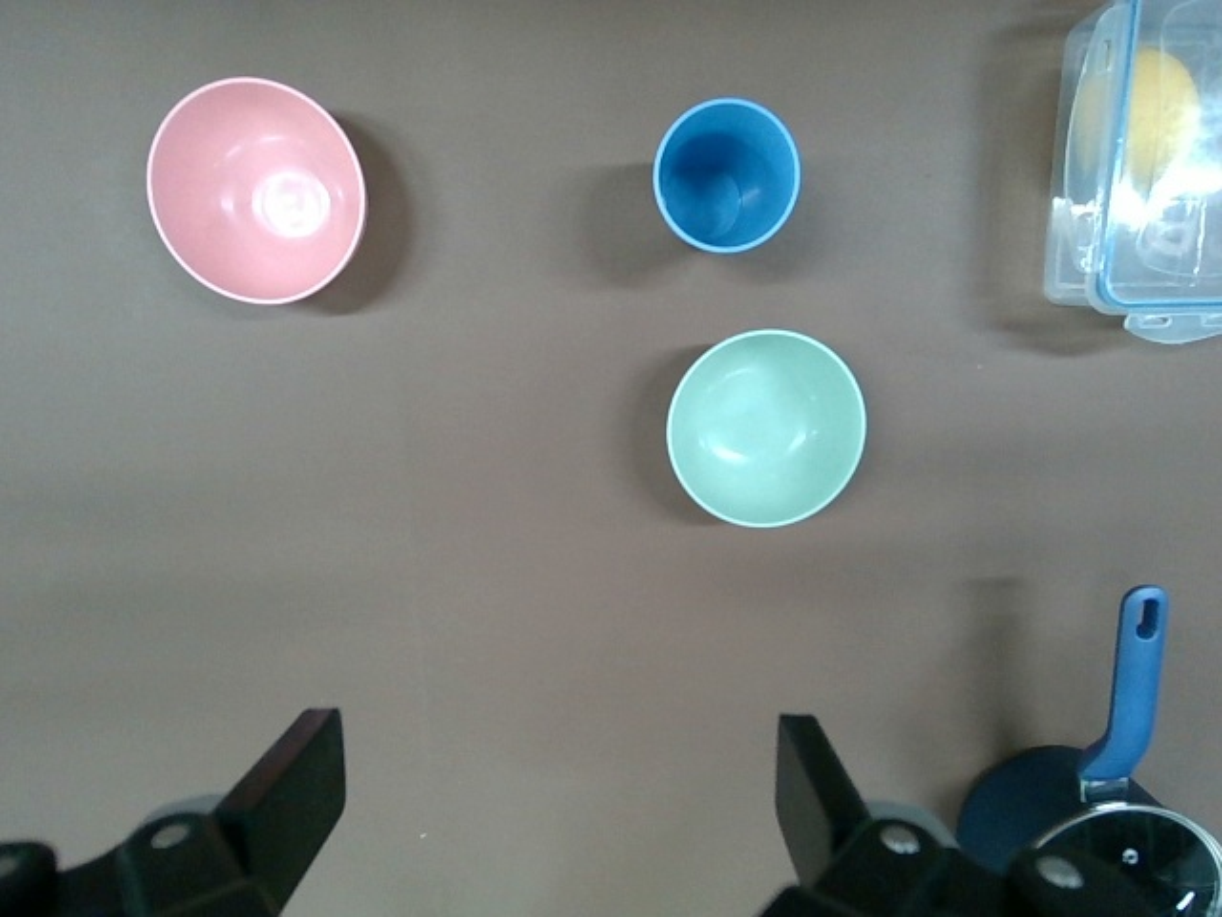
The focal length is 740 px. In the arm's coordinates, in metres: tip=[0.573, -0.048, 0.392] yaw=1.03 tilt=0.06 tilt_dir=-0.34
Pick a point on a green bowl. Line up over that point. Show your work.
Green bowl: at (766, 421)
Where the gripper would land: (589, 452)
Offset right in the picture: about 0.132 m
Offset up in the picture: about 0.021 m
Picture right, in the arm's axes = (cos(yaw), sin(yaw)) = (cos(1.03), sin(1.03)) = (0.515, 0.857)
Picture up, in the arm's axes = (-sin(yaw), cos(yaw)) = (-0.857, 0.515)
Move = offset right * picture right + offset up * picture up = 0.132 * (0.515, 0.857) + 0.021 * (-0.857, 0.515) = (0.050, 0.124) m
Target = tip + move = (0.573, -0.048) + (0.050, 0.124) = (0.623, 0.076) m
Length of the move = sqrt(0.050^2 + 0.124^2) = 0.134 m
Lined up before moving (within 0.02 m)? 0.134 >= 0.02, so no
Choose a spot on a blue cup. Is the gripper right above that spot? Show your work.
Blue cup: at (728, 167)
Where the gripper would land: (589, 452)
Offset right in the picture: about 0.098 m
Offset up in the picture: about 0.196 m
Picture right, in the arm's axes = (cos(yaw), sin(yaw)) = (cos(1.03), sin(1.03)) = (0.515, 0.857)
Picture up, in the arm's axes = (-sin(yaw), cos(yaw)) = (-0.857, 0.515)
Move = offset right * picture right + offset up * picture up = 0.098 * (0.515, 0.857) + 0.196 * (-0.857, 0.515) = (-0.118, 0.185) m
Target = tip + move = (0.573, -0.048) + (-0.118, 0.185) = (0.455, 0.137) m
Length of the move = sqrt((-0.118)^2 + 0.185^2) = 0.219 m
Lined up (within 0.02 m)? 0.219 >= 0.02, so no
